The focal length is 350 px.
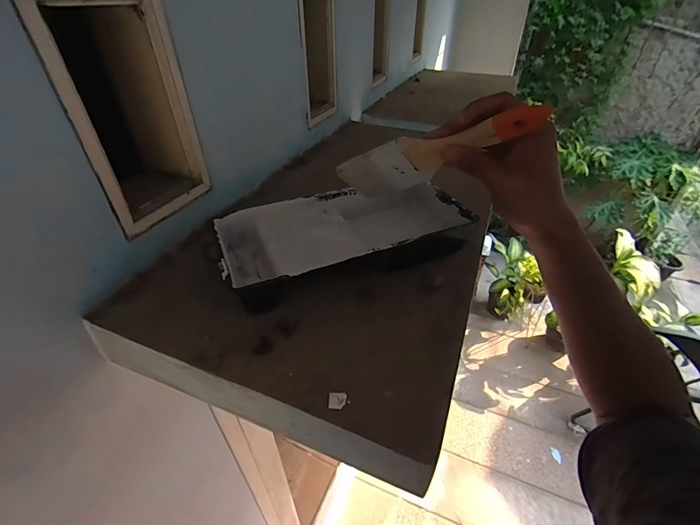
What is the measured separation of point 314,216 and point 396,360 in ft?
0.775

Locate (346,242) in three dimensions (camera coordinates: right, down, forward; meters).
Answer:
(-0.005, -0.026, 0.460)

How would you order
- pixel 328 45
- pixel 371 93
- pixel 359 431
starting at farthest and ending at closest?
pixel 371 93 > pixel 328 45 > pixel 359 431

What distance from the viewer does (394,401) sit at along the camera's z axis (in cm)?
31.7

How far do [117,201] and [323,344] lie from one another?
0.957ft

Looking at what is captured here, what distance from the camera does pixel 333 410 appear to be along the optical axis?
308 millimetres

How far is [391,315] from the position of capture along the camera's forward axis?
38.9 centimetres

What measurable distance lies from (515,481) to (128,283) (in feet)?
9.106

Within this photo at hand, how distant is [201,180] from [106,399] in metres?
0.316

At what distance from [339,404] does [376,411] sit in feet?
0.108

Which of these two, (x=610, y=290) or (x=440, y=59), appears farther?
(x=440, y=59)

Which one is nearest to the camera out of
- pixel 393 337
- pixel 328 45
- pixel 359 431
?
pixel 359 431

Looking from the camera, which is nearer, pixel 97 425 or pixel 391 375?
pixel 391 375

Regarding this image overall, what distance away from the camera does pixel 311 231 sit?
46.4 centimetres

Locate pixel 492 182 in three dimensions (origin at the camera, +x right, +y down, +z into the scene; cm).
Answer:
(12.5, -7.0, 30.4)

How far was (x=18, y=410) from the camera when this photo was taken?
38.6 centimetres

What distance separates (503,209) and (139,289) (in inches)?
16.64

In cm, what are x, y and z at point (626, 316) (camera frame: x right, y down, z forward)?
(27.4, 5.4, 34.5)

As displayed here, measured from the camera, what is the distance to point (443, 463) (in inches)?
92.98

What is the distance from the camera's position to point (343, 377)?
1.094ft

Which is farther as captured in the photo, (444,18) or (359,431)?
(444,18)

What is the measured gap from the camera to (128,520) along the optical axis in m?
0.616

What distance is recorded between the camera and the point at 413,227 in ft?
1.705
